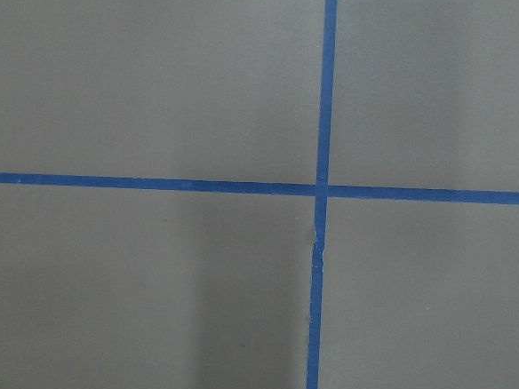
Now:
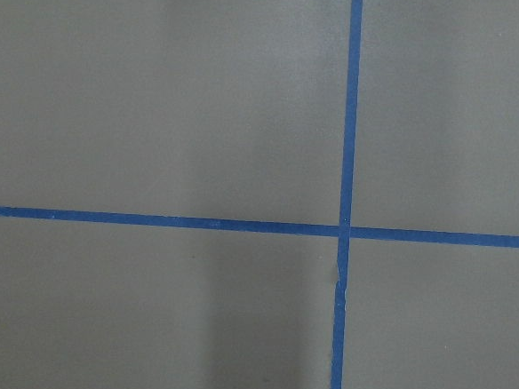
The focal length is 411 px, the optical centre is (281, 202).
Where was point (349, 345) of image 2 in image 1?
[327, 308]
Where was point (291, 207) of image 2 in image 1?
[266, 166]
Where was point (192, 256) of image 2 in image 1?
[163, 219]
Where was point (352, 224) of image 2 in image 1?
[329, 182]
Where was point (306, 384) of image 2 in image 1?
[283, 348]
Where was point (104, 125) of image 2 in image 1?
[69, 83]
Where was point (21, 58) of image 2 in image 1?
out of view
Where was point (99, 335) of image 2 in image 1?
[69, 302]
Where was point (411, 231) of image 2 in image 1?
[392, 189]
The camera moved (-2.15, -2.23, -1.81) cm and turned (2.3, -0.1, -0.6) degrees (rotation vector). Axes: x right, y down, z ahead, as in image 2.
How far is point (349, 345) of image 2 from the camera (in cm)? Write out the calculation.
Match in image 1: (327, 308)
Lens distortion: small
Corrected for the turn = (327, 308) rotated by (-2.3, 0.1, 0.6) degrees = (327, 326)
Parallax in x = 327 − 349 = -22 px
Pixels from centre = 327 − 281 = 46 px
Depth = (focal length × move right − pixels from centre × move ahead) ÷ parallax = (411 × (-2.15) − 46 × (-1.81)) ÷ (-22) = (-883.65 − (-83.26)) ÷ (-22) = -800.39 ÷ (-22) = 36.4 cm
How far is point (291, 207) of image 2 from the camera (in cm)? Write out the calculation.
Match in image 1: (266, 166)
Lens distortion: small
Corrected for the turn = (266, 166) rotated by (-2.3, 0.1, 0.6) degrees = (267, 182)
Parallax in y = 182 − 207 = -25 px
Pixels from centre = 182 − 202 = -20 px
Depth = (focal length × move down − pixels from centre × move ahead) ÷ parallax = (411 × (-2.23) − (-20) × (-1.81)) ÷ (-25) = (-916.53 − 36.2) ÷ (-25) = -952.73 ÷ (-25) = 38.1 cm
